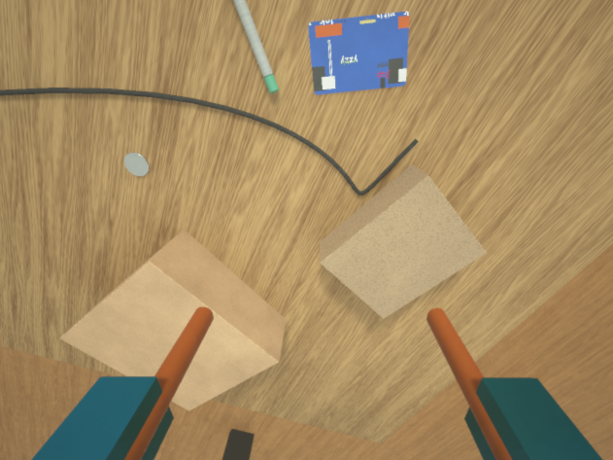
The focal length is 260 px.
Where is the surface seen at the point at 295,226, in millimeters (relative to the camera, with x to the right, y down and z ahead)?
(-10, -3, 313)

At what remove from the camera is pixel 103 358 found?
1.065ft

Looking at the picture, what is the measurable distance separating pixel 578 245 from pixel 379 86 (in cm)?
31.9

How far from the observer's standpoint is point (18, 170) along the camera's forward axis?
305 millimetres

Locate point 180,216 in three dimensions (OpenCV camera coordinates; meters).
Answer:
(-0.145, -0.014, 0.317)

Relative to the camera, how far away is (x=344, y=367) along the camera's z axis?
42.0cm

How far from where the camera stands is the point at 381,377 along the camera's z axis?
428 mm

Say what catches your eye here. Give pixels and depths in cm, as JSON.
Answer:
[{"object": "coin", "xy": [136, 164], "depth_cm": 29.1}, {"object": "box", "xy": [399, 243], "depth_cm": 26.0}, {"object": "card", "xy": [359, 53], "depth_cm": 23.5}, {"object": "pen", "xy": [252, 33], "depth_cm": 22.9}]

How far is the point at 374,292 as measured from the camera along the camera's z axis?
289 millimetres

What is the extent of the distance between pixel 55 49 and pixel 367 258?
1.124 feet

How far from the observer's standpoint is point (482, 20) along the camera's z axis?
219mm

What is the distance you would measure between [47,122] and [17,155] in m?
0.06

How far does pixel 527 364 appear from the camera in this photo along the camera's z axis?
1544 mm

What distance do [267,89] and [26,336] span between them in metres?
0.52

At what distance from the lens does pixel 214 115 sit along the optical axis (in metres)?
0.27

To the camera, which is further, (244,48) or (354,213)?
(354,213)
